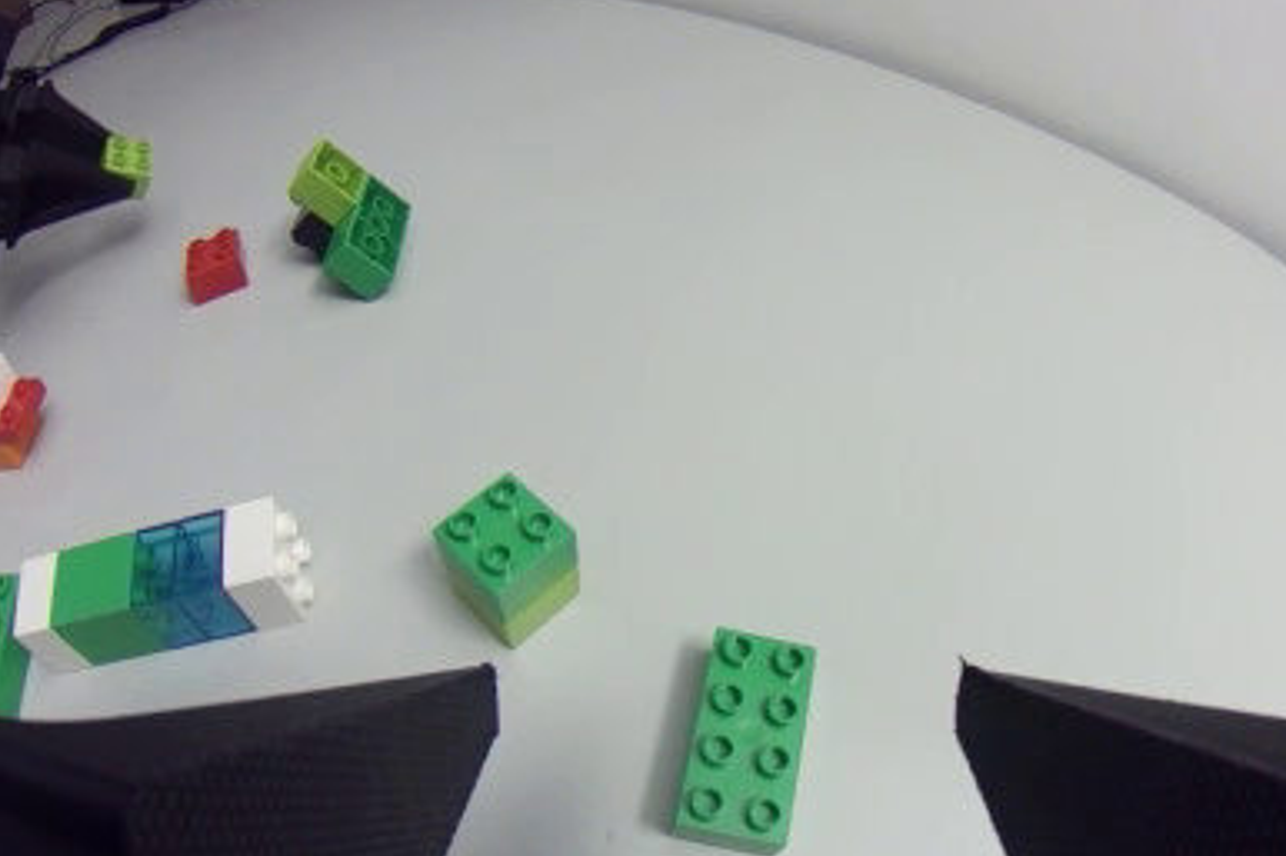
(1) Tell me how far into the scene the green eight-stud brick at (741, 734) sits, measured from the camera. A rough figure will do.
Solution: 208 mm.
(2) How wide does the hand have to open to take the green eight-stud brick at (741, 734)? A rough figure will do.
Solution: 31 mm.
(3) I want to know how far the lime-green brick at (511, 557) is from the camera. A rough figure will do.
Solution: 207 mm.
